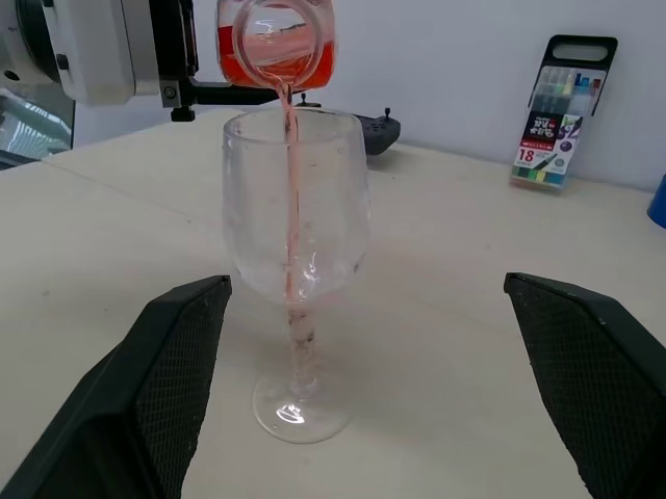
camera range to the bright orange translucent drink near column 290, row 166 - 17.2 centimetres
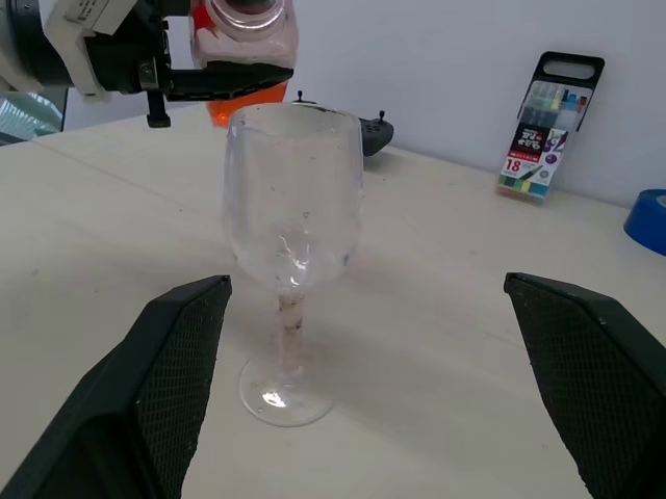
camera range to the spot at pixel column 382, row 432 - 24.1 centimetres
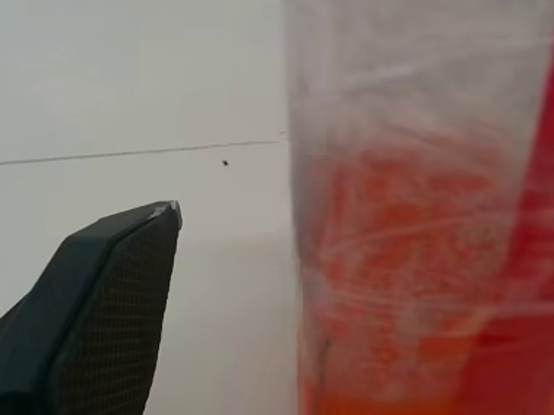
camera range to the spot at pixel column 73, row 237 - 8.0 centimetres
